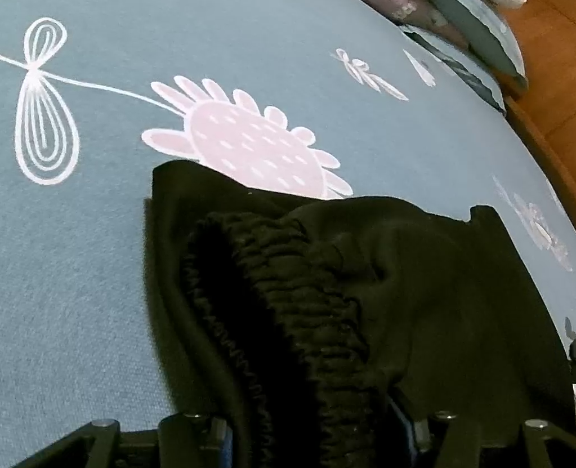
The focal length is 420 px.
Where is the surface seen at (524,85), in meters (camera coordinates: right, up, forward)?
(0.731, 0.500, 1.106)

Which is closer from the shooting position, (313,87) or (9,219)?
(9,219)

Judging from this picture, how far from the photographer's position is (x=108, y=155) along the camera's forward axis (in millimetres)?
186

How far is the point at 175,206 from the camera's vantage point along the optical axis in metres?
0.17

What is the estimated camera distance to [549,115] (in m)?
1.03

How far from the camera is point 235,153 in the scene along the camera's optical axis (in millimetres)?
244

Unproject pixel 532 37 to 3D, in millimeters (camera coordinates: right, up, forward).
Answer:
(840, 738, 1174)

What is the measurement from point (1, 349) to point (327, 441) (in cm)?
10.8

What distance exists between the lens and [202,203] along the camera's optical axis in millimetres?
176

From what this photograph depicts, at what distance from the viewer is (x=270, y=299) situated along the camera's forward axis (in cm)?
12.1

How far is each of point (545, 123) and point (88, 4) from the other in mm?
1205

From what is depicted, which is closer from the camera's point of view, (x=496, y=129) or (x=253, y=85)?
(x=253, y=85)

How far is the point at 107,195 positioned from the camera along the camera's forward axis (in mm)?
172

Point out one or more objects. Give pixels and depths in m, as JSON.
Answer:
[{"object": "gathered elastic waistband", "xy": [301, 311], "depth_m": 0.120}, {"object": "black garment", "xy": [436, 283], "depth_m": 0.212}, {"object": "blue-grey flowered bed sheet", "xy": [13, 311], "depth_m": 0.120}]

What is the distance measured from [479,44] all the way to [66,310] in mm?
1260

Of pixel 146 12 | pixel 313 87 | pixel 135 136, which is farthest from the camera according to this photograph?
pixel 313 87

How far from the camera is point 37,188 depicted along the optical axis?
152 mm

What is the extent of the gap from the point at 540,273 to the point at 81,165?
0.53 metres
